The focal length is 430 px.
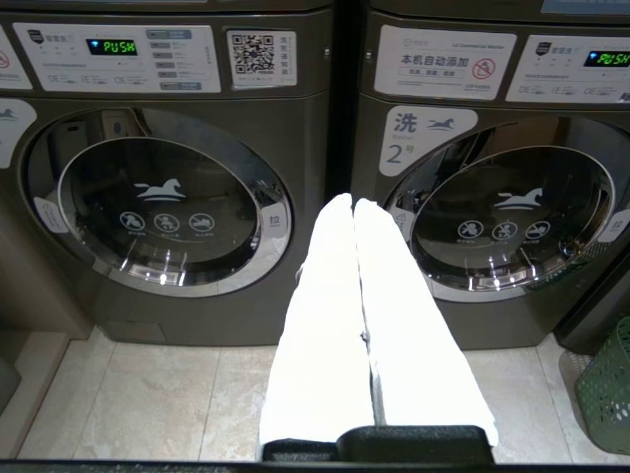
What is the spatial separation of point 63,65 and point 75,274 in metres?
0.607

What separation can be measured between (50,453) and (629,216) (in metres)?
1.512

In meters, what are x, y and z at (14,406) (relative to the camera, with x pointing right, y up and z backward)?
(-0.838, -0.473, -1.193)

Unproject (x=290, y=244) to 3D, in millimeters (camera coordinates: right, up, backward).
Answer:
(-57, -19, -1003)

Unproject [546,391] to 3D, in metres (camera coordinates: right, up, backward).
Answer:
(0.689, -0.461, -1.284)

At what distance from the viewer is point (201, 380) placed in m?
1.292

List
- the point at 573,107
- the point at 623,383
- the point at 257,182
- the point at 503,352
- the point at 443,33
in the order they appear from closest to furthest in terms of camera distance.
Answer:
the point at 443,33, the point at 573,107, the point at 257,182, the point at 623,383, the point at 503,352

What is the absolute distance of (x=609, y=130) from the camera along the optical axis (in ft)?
2.450

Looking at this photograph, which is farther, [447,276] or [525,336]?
[525,336]

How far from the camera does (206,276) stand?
1072 millimetres

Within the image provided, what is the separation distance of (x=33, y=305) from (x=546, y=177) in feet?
4.397

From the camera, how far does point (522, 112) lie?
0.714 meters

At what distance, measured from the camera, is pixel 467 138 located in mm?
761

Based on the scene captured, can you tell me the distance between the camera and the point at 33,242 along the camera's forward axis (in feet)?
3.384

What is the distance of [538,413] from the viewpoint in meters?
1.236

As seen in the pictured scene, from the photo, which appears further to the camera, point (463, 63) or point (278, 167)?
point (278, 167)

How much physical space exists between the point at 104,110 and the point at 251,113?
245mm

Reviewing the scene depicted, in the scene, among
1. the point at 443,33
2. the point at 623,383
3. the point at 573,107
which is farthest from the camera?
the point at 623,383

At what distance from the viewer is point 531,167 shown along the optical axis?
2.712 feet

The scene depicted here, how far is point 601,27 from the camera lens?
23.89 inches

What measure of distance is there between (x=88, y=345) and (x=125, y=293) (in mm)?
368

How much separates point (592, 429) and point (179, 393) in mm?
1156

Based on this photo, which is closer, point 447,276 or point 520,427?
point 447,276
